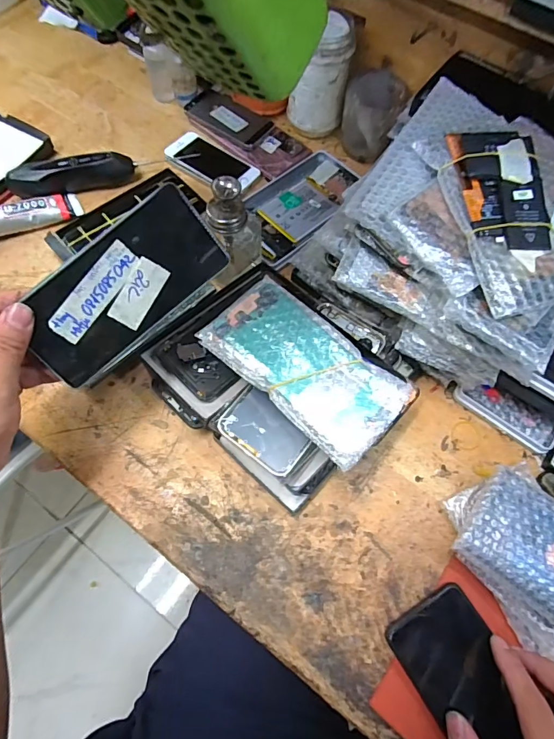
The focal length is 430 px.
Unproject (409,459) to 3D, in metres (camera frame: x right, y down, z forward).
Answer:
(0.128, 0.086, 0.413)

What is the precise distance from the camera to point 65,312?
0.307 metres

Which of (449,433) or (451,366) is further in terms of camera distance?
(449,433)

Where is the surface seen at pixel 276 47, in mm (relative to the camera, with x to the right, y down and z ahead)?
(0, -156, 204)

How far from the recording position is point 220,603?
1.165 feet

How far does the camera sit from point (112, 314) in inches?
12.44

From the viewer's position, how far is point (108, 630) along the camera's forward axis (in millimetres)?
951

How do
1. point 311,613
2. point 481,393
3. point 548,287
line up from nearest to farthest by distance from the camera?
point 548,287
point 311,613
point 481,393

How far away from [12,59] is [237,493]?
70.1cm

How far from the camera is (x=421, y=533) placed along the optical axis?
38.5 cm

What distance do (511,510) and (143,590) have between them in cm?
89.2

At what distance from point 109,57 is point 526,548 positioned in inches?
31.31

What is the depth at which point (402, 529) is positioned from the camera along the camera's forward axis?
38.6 cm

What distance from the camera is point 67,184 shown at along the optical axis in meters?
0.508

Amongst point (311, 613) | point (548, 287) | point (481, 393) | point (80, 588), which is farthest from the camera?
point (80, 588)

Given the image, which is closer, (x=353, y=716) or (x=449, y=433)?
(x=353, y=716)

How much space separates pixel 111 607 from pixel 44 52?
106.2 cm

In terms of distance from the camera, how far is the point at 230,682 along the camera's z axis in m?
0.426

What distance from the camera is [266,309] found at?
37.9 cm

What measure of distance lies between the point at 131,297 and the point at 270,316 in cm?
11.9

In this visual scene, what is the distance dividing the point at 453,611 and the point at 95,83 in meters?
0.764

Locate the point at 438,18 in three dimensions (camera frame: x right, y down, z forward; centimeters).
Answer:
(16.7, -36.4, 43.8)

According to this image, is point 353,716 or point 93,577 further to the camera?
point 93,577
